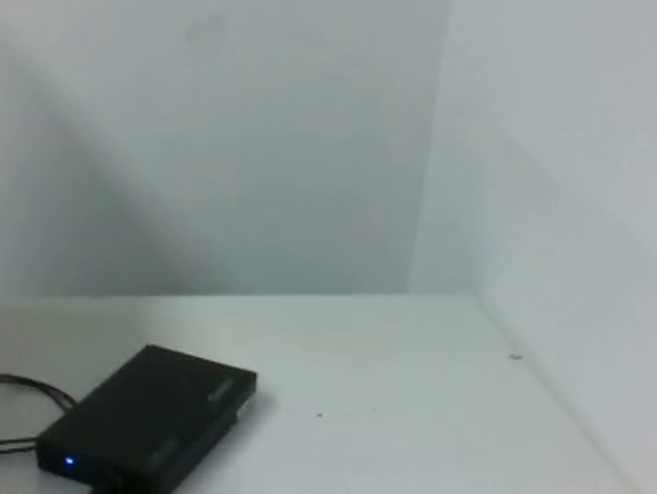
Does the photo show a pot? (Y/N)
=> N
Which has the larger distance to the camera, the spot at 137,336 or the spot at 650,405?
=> spot at 137,336
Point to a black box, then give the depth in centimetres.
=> 149,422, 88.3 centimetres
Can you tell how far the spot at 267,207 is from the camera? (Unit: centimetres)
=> 141.0
